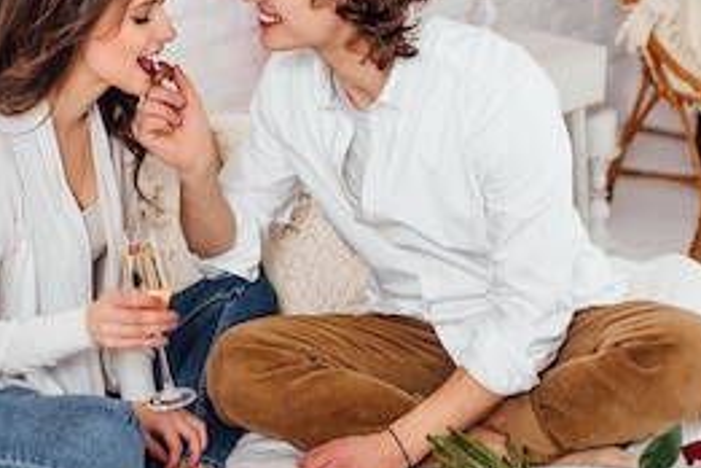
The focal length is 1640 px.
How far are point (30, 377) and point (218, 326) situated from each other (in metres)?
0.35

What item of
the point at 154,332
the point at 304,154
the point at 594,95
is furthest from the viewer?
the point at 594,95

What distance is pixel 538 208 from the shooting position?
2185mm

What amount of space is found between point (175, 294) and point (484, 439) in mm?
532

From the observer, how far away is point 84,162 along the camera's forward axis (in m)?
2.23

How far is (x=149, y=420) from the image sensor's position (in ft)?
7.18

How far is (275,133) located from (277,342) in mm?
313

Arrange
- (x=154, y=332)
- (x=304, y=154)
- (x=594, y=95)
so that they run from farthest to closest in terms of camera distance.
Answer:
(x=594, y=95)
(x=304, y=154)
(x=154, y=332)

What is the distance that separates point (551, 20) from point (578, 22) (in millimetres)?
131

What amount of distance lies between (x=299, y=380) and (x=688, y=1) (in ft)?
6.43

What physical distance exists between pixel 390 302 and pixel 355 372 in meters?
0.22

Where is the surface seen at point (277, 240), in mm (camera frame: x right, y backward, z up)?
(-113, -2565, -11)

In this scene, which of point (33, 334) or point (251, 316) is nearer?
point (33, 334)

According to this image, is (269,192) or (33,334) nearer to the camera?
(33,334)

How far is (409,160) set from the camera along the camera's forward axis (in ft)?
7.38

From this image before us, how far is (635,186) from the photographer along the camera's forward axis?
431cm

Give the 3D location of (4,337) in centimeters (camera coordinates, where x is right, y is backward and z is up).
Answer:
(-44, -206, -13)

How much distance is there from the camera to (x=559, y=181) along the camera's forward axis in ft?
7.22

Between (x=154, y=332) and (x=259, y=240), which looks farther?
(x=259, y=240)

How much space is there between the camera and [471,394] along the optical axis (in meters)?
2.20

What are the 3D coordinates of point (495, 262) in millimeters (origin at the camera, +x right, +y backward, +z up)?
(197, -2235, -38)

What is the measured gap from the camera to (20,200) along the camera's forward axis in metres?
2.09

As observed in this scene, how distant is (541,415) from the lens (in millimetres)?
2220
